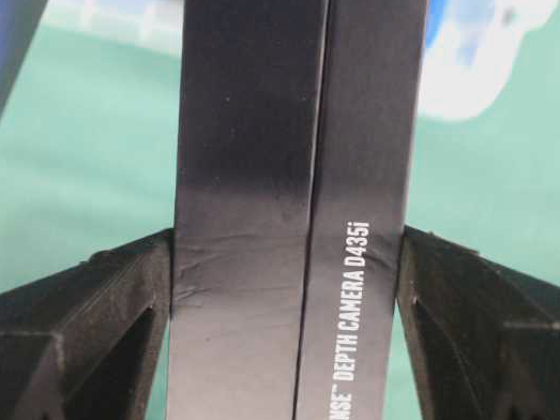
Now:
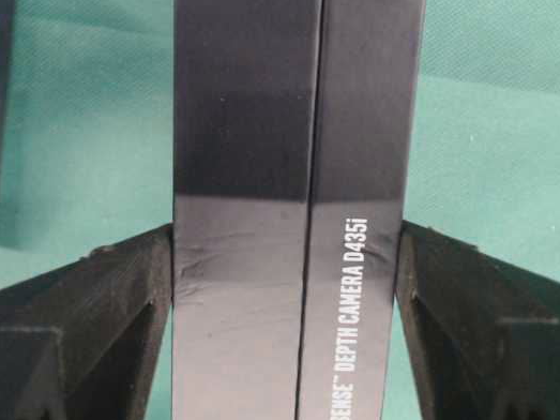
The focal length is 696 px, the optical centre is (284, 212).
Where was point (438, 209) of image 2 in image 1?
hidden
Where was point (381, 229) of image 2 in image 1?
moved
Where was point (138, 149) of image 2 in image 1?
hidden
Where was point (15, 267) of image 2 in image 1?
hidden
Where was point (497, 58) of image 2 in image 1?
hidden
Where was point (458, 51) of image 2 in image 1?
hidden
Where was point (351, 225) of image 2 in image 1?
moved
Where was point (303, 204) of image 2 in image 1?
moved
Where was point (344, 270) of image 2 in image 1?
moved
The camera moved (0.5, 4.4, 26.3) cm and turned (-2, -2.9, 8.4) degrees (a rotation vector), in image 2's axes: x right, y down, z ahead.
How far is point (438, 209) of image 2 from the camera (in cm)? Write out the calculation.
In image 1: hidden, so can't triangulate
Depth ≈ 28.0 cm
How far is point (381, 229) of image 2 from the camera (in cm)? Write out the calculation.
In image 1: it moved, so can't triangulate
Depth ≈ 14.9 cm
